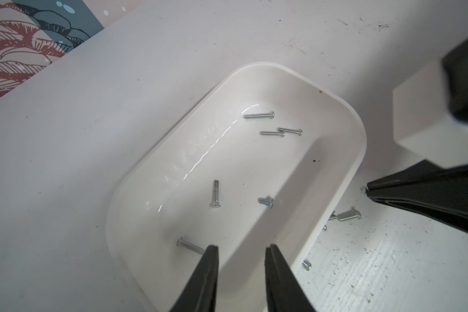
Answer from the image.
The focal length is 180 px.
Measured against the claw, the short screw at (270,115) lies right.
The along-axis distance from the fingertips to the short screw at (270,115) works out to 19.1 centimetres.
